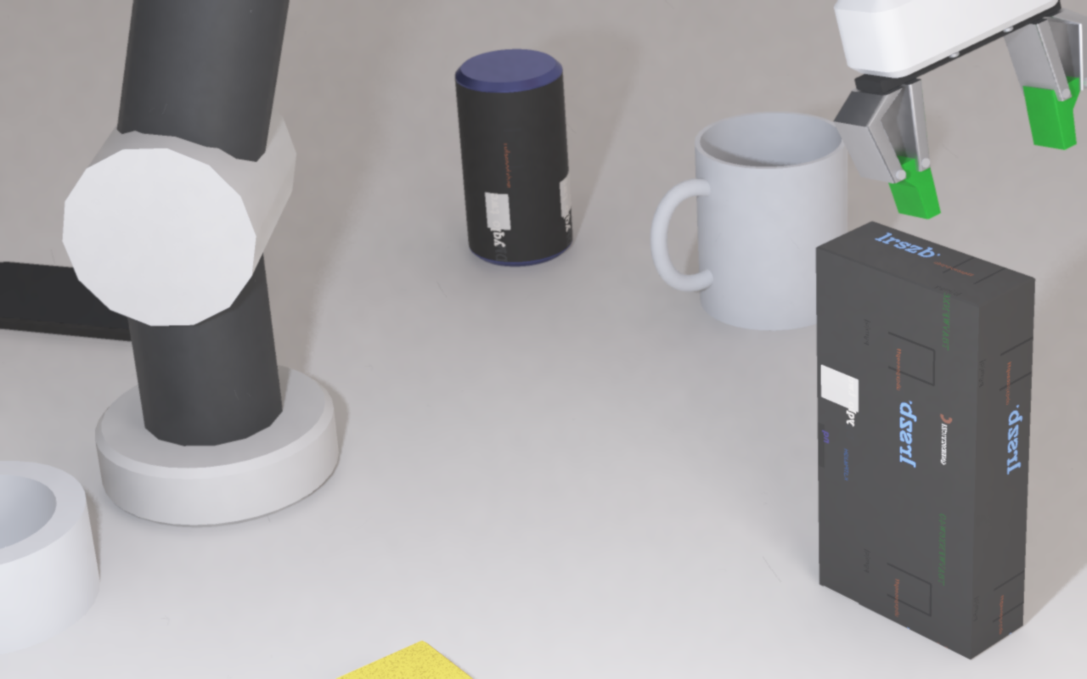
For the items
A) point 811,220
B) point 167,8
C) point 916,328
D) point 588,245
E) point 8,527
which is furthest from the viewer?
point 588,245

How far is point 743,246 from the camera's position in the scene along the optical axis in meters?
1.36

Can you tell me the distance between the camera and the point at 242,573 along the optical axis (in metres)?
1.18

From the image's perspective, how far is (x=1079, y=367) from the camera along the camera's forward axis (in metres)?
1.32

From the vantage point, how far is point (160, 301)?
1.17 meters

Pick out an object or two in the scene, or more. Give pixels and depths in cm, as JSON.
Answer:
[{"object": "can", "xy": [515, 156], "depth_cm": 144.3}, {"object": "box", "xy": [924, 434], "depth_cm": 104.7}]

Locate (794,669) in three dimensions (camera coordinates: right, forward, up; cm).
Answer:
(11.3, 107.8, -14.9)

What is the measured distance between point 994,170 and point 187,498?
0.63m

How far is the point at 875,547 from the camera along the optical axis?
109.8 centimetres

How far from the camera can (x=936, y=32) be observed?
3.595ft

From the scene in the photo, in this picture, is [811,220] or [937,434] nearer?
[937,434]

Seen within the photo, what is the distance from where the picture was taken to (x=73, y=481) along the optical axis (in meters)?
1.17

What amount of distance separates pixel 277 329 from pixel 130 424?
7.37 inches

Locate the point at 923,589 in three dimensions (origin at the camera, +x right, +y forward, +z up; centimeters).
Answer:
(17.2, 108.2, -11.4)

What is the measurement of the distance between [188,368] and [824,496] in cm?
33.0

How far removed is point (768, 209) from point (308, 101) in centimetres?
52.2

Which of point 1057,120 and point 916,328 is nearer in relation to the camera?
point 916,328

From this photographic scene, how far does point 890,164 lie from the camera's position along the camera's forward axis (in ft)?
3.63
